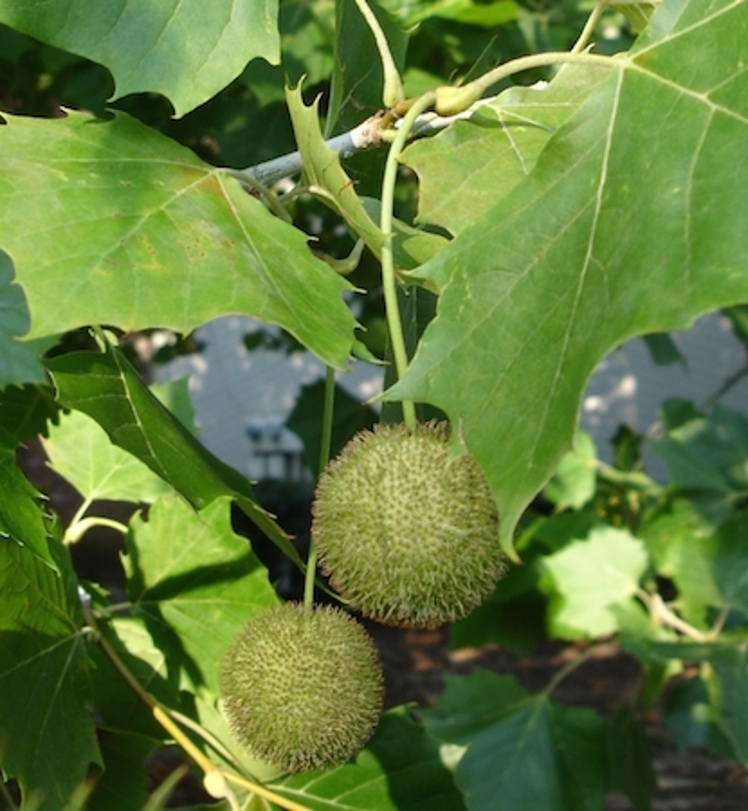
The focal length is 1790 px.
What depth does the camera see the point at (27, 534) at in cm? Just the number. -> 27.5
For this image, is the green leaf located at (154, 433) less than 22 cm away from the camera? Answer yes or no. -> no
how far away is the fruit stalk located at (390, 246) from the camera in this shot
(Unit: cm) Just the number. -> 27.5
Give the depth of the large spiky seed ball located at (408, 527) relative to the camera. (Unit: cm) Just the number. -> 27.0
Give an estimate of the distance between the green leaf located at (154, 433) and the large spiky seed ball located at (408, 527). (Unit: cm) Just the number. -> 4.3
